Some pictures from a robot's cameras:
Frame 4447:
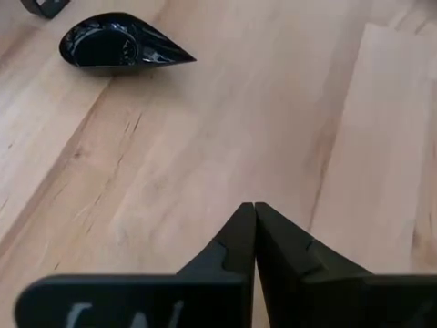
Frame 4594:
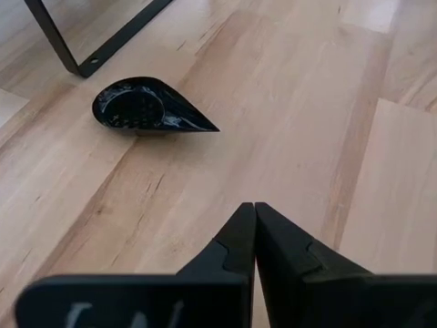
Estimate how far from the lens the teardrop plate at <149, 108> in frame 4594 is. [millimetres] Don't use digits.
One hundred ninety-six millimetres.
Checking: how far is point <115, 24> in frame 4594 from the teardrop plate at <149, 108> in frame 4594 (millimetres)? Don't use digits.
One hundred twenty-seven millimetres.
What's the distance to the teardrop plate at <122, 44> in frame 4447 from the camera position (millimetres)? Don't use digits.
One hundred eighty-three millimetres.
